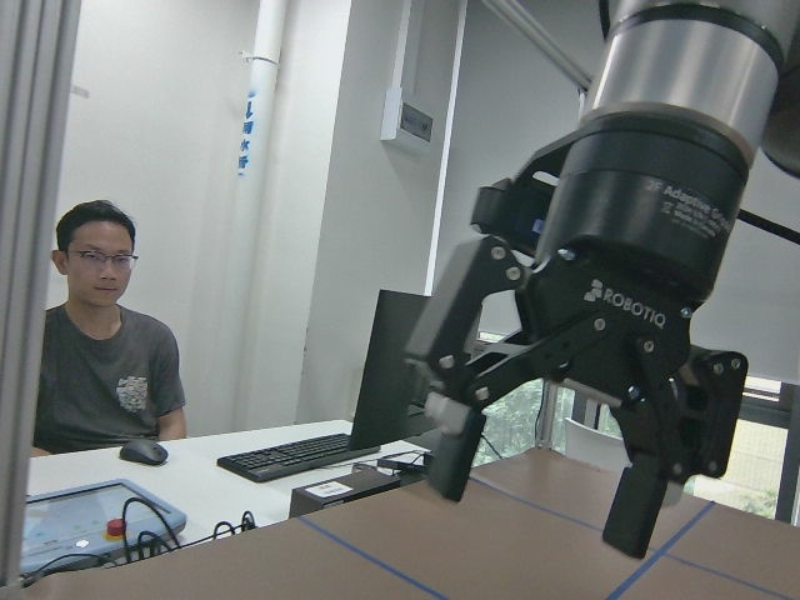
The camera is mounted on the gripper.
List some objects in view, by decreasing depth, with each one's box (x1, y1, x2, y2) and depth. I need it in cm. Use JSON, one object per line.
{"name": "white pipe", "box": [218, 0, 286, 429], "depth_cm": 267.8}
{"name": "black computer keyboard", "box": [216, 434, 380, 482], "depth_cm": 130.8}
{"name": "black computer mouse", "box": [119, 439, 169, 466], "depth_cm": 126.5}
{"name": "black computer monitor", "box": [350, 290, 435, 449], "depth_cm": 118.4}
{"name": "black box", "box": [289, 469, 400, 518], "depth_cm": 112.8}
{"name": "blue teach pendant tablet", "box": [20, 479, 186, 574], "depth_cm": 88.4}

